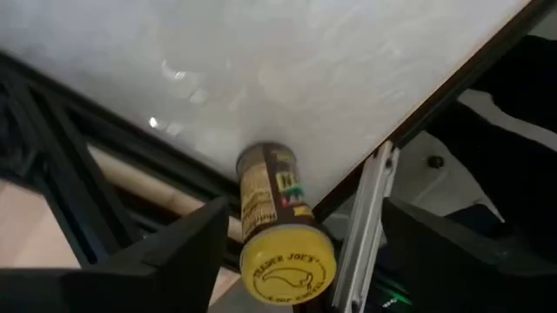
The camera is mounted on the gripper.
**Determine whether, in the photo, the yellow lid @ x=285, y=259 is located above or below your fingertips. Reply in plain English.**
In the photo, the yellow lid @ x=285, y=259 is below the fingertips.

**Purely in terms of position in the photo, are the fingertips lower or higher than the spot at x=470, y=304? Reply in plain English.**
In the photo, the fingertips appear higher than the spot at x=470, y=304.

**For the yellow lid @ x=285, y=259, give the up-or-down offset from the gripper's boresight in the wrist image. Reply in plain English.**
That's 38 millimeters down, gripper frame.

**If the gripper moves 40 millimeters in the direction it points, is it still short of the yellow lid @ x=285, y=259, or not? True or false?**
False.

